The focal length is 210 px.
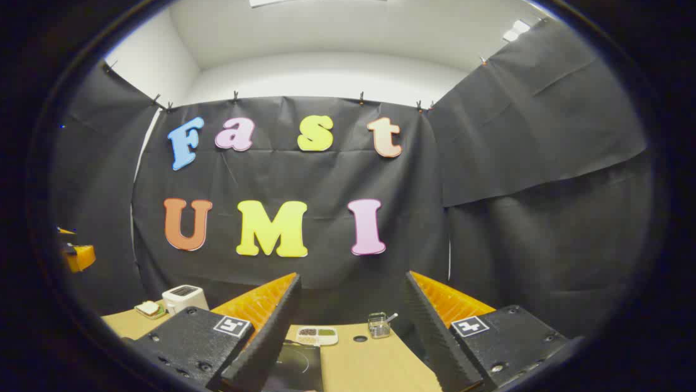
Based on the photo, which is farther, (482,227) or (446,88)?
(446,88)

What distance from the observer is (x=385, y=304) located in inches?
35.23

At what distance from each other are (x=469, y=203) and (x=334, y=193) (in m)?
0.664

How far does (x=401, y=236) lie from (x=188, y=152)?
4.435ft

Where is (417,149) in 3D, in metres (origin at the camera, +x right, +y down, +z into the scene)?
(0.415, -0.318, 1.148)

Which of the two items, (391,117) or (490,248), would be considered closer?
(490,248)

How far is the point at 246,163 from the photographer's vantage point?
0.988m

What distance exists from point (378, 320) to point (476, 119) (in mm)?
1128

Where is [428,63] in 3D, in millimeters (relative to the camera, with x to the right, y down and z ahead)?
(1161, -2190, 2181)

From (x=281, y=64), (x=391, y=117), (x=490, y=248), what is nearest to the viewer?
(x=490, y=248)

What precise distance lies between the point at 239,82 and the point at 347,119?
1667mm

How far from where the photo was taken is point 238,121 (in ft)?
3.375

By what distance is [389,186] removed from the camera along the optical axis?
1.045 m

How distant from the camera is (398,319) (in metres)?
0.861

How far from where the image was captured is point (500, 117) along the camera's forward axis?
0.637 meters

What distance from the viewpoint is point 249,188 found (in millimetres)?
968

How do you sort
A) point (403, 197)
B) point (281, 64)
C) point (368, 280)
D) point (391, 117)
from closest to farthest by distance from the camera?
point (368, 280), point (403, 197), point (391, 117), point (281, 64)

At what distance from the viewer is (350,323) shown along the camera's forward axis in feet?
2.806

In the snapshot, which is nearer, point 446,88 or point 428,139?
point 428,139

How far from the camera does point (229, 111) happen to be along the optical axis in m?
1.054

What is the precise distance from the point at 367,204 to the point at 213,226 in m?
0.808

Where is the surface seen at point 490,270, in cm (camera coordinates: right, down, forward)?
(60.2, 35.5, 64.6)

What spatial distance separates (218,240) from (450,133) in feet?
4.626
